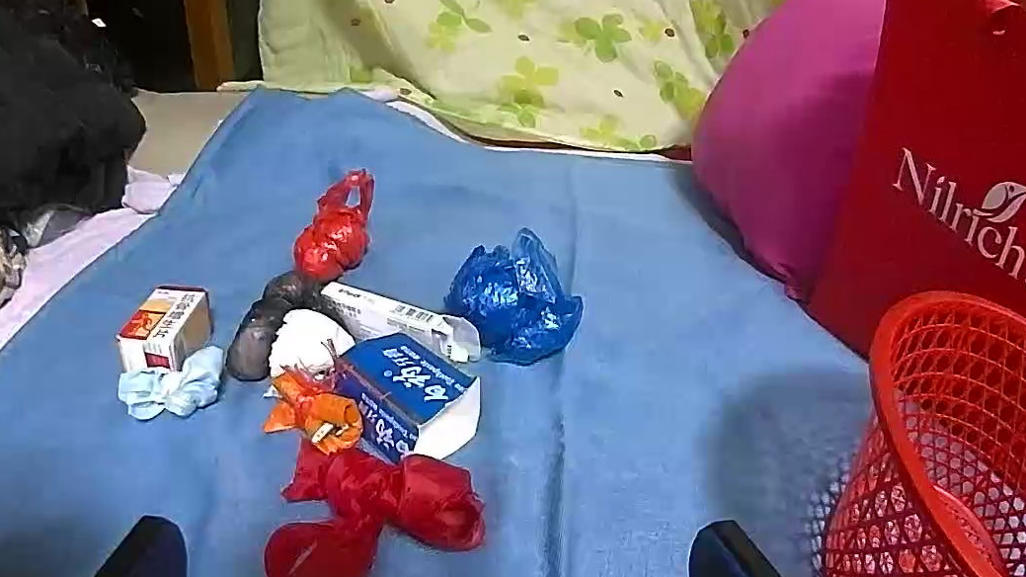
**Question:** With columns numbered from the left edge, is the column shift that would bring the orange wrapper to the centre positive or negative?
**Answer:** positive

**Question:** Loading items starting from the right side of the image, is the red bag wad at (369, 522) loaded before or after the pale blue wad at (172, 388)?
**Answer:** before

